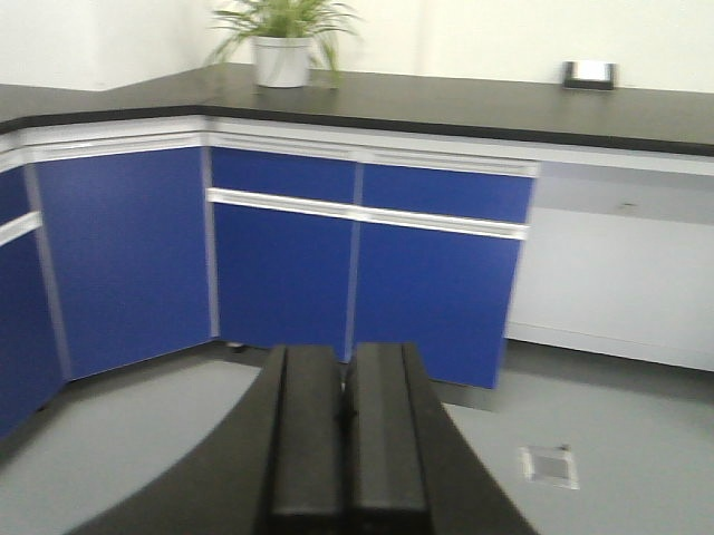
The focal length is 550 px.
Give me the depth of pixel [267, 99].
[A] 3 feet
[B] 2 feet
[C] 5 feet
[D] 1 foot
C
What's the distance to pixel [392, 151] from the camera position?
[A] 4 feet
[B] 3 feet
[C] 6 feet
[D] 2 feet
A
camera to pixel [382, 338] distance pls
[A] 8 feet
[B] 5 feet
B
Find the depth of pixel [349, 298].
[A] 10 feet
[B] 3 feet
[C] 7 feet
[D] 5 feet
D
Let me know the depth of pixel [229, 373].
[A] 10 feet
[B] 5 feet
B
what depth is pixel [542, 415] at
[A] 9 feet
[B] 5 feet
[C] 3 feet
B
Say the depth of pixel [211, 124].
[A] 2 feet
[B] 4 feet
B
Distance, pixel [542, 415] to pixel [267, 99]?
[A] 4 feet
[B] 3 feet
A
